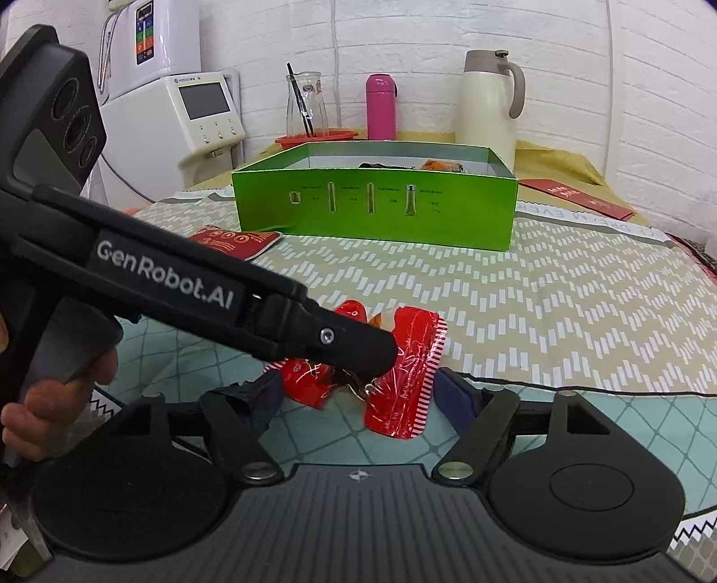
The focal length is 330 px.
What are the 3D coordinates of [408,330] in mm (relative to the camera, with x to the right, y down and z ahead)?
(24, 19, 162)

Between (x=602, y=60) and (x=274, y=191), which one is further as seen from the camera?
(x=602, y=60)

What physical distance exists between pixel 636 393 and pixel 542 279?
127mm

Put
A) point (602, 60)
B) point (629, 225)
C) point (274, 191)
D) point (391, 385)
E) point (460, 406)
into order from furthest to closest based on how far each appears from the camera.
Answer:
point (602, 60) → point (629, 225) → point (274, 191) → point (391, 385) → point (460, 406)

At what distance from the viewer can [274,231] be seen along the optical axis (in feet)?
1.121

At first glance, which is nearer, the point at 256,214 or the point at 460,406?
the point at 460,406

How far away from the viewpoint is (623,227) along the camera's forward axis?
35.5cm

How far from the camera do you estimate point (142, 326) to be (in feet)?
0.700

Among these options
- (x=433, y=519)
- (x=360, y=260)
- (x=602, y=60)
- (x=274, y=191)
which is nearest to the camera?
(x=433, y=519)

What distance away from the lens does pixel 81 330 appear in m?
0.080

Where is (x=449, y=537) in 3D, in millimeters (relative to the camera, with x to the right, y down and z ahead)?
(14, 37, 39)

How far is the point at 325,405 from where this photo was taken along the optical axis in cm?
15.7

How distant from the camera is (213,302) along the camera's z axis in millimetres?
63

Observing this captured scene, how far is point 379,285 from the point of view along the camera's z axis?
0.814ft

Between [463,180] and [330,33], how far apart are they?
2.239ft

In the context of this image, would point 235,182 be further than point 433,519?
Yes

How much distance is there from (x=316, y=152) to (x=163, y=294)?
0.484 m

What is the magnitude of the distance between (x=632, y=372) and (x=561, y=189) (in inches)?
17.97

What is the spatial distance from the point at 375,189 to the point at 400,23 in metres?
0.618

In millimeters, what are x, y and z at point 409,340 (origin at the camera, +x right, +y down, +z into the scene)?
(24, 23, 159)

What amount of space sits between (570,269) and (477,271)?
9.4 cm

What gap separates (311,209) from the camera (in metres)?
0.316

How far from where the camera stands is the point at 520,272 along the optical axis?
10.17 inches
